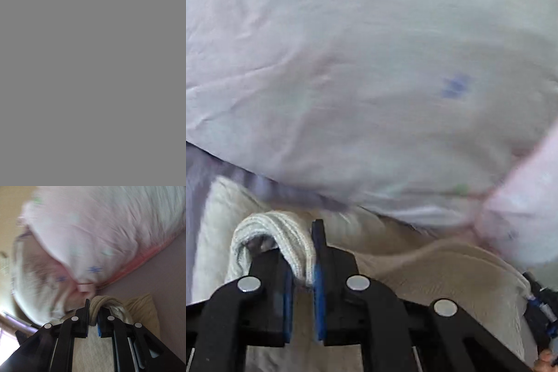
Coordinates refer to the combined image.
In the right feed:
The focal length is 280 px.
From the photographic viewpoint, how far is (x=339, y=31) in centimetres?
11.6

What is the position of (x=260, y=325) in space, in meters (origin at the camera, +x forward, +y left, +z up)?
(0.064, 0.027, -0.038)

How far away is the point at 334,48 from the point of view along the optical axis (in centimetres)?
12.2

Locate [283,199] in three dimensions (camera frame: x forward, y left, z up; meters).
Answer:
(0.193, 0.062, -0.010)

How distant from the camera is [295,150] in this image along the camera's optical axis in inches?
6.46

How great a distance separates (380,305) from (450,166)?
0.534 ft

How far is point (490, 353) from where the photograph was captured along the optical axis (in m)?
0.059

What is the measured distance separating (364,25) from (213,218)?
13.0cm

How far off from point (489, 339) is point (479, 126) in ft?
0.527

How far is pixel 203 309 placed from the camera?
59 mm

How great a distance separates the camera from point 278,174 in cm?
18.0

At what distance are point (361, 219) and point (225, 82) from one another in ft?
0.490

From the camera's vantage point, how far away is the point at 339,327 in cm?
6.9

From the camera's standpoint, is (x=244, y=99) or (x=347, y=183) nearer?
(x=244, y=99)

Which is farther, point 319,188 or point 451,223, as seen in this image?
point 451,223

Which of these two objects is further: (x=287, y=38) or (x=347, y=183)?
(x=347, y=183)

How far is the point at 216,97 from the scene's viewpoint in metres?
0.125
